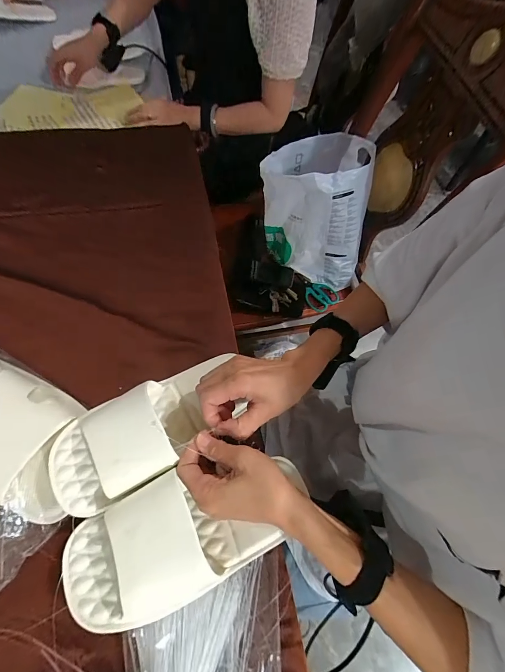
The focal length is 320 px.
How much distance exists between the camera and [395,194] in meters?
0.744

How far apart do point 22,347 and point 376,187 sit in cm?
80.6

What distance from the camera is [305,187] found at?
26.69 inches

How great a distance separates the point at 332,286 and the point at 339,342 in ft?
1.766

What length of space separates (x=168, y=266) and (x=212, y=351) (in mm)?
157

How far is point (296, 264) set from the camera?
2.762 feet

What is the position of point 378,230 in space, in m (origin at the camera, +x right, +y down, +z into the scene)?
(0.308, -0.257, 0.767)

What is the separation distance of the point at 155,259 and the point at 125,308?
9.4 cm

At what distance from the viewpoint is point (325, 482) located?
47.3 cm

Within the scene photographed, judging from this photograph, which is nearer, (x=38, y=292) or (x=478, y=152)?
(x=38, y=292)

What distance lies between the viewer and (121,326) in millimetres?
411

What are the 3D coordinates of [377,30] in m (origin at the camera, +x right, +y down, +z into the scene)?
(0.309, -0.760, 0.782)

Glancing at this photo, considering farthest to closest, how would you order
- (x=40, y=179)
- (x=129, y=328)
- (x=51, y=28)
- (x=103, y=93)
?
1. (x=51, y=28)
2. (x=103, y=93)
3. (x=40, y=179)
4. (x=129, y=328)

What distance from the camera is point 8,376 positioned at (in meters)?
0.340

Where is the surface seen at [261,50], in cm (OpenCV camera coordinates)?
(1.9, -57.1, 63.0)

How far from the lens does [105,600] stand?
27.2 centimetres

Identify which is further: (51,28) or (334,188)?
(51,28)

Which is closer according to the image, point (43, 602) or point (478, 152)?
point (43, 602)

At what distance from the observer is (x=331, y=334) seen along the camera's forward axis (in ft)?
1.263

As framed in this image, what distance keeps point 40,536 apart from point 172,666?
0.166 meters

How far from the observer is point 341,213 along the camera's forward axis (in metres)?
0.713

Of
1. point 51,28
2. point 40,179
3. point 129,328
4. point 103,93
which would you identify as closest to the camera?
point 129,328

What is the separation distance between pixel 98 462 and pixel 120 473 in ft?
0.077
